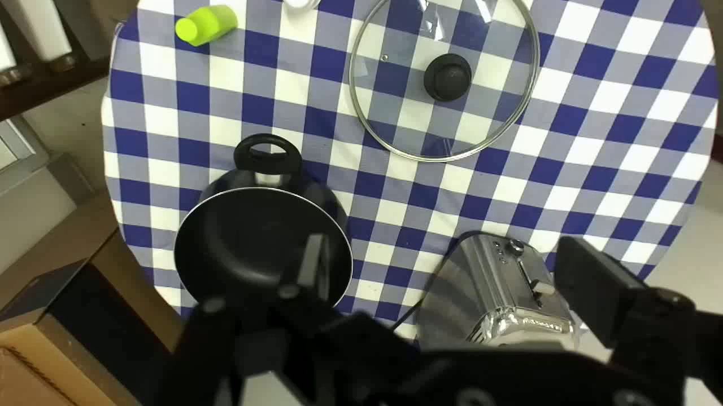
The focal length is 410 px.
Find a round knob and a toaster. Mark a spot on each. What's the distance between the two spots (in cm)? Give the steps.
Round knob: pixel (448, 74), depth ≈ 51.6 cm
Toaster: pixel (493, 305), depth ≈ 56.0 cm
Difference across the image ≈ 30.7 cm
Depth difference = 56.0 − 51.6 = 4.4 cm
Distance = √(difference across the image² + depth difference²) = √(30.7² + 4.4²) = 31.0 cm
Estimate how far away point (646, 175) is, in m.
0.638
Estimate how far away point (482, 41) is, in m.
0.543
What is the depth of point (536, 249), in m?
0.691
